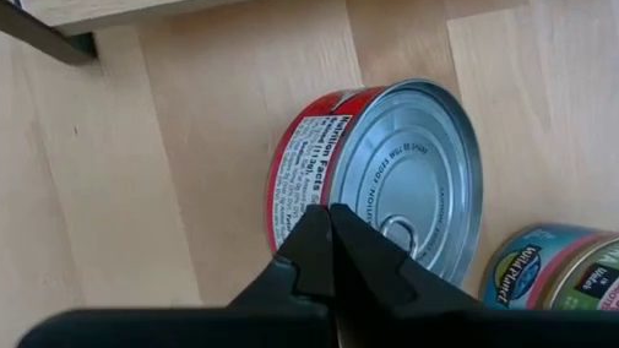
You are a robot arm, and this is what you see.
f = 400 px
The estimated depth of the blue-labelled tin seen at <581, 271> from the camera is 0.161 m.
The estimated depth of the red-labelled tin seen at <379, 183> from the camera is 0.125 m.
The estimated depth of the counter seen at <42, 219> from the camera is 0.158 m.
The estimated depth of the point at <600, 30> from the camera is 0.211 m.
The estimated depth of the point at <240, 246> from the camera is 0.177 m.
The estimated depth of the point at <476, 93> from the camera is 0.197 m.
